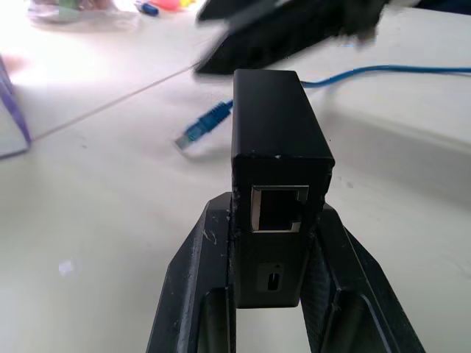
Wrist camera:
* **the small black box camera depth:** 6.2 centimetres
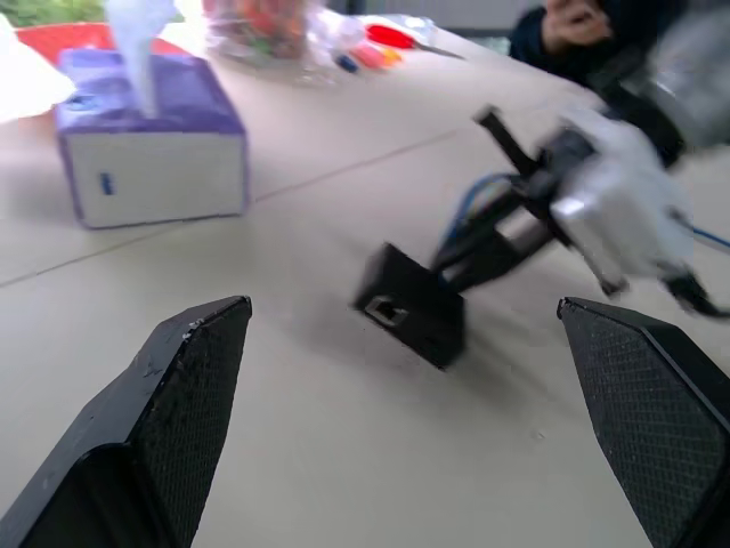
* **the small black box near 404,297 camera depth:** 22.0 centimetres
